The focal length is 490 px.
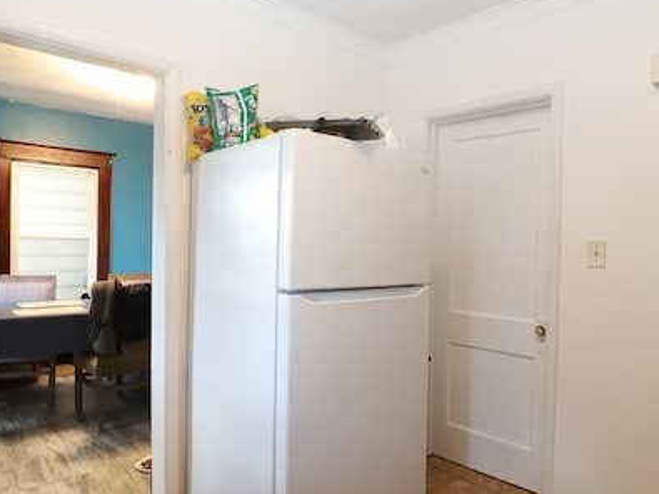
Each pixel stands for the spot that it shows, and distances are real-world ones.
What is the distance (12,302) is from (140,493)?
7.32 ft

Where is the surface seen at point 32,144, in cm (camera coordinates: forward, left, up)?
(481, 272, 94)

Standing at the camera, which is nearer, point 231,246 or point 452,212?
point 231,246

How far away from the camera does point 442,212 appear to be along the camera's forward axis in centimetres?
285

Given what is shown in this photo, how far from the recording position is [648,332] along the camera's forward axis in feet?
6.39

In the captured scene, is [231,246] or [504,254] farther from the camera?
[504,254]

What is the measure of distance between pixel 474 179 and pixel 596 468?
153 centimetres

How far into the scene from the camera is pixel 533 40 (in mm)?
2355

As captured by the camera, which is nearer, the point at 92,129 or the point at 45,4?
the point at 45,4

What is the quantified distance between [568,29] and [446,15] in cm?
65

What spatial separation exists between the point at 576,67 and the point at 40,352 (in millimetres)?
3532

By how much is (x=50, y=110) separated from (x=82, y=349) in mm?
2597

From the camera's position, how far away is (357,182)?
1.84 meters

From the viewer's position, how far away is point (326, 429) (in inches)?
69.7

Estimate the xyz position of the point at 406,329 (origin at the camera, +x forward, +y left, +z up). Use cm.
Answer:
(204, -32, -34)

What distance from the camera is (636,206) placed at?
1988 millimetres

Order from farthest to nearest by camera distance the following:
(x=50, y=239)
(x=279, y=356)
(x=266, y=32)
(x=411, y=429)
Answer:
(x=50, y=239) → (x=266, y=32) → (x=411, y=429) → (x=279, y=356)

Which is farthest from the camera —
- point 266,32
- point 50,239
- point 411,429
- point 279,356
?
point 50,239

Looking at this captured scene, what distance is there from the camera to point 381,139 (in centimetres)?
196

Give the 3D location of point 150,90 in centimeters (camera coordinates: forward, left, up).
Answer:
(415, 143, 126)

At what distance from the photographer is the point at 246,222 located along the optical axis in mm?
1887

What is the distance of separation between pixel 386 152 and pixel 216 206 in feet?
2.40

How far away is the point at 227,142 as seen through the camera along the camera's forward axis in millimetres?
2143
